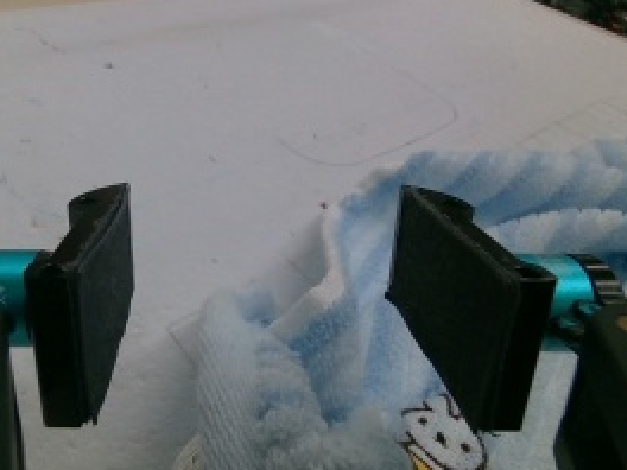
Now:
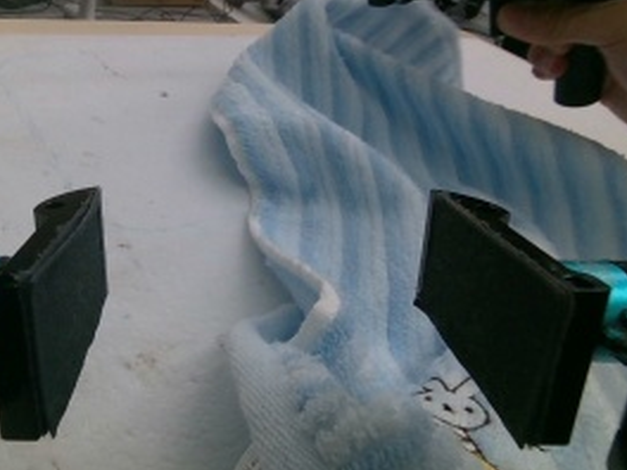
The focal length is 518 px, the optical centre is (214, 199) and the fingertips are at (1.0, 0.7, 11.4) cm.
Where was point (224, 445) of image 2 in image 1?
[175, 444]
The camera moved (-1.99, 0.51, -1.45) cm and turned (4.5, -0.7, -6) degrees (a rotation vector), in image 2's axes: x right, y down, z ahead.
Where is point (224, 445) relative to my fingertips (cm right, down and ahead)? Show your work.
Match in image 1: (175, 444)
Lens distortion: small
Without the rotation = (175, 444) rotated by (-4.5, 0.7, 6) degrees = (151, 490)
Shift in x = 151 − 224 = -73 px
Pixels from centre = 151 − 214 = -63 px
Depth = (focal length × move right − pixels from centre × move ahead) / shift = (518 × (-1.99) − (-63) × (-1.45)) / (-73) = (-1030.82 − 91.35) / (-73) = -1122.17 / (-73) = 15.4 cm
Right of the camera = (x − centre x) × depth / focal length = (224 − 214) × 15.4 / 518 = 0.3 cm
Down from the camera = (y − centre y) × depth / focal length = (445 − 199) × 15.4 / 518 = 7.3 cm
From the fingertips = (right, down, depth) − fingertips = (0.3, 7.3, 15.4) − (1.0, 0.7, 11.4) = (-0.7, 6.6, 4.0) cm
Would closing now pinch that exact spot? no
